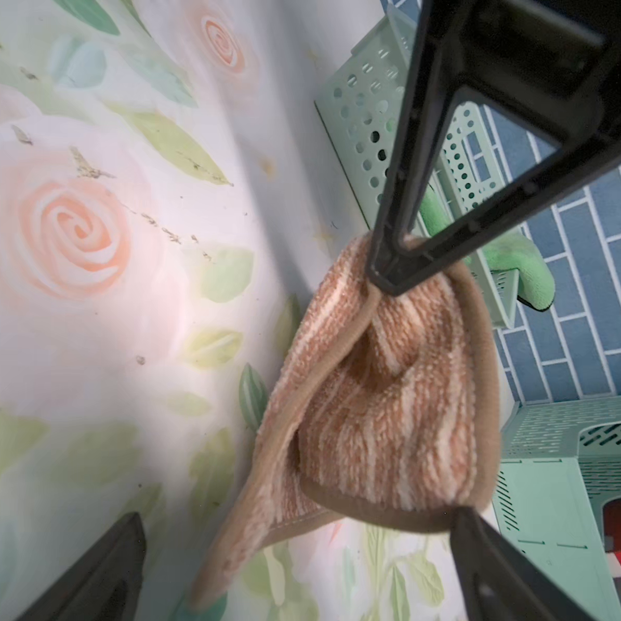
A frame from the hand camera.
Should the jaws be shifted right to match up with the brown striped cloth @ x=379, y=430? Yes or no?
yes
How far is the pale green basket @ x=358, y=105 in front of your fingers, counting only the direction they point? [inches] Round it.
11
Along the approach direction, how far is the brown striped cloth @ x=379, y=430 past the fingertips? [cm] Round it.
3
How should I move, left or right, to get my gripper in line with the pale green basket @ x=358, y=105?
right
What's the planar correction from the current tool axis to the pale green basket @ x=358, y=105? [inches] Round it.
2 right and 4 up
